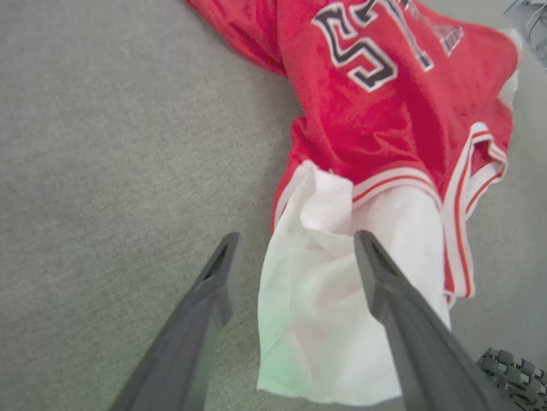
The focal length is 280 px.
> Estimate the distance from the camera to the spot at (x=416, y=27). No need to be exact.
173 mm.
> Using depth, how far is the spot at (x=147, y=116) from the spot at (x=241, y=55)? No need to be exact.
82 mm.
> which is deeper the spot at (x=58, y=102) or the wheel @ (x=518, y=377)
The wheel @ (x=518, y=377).
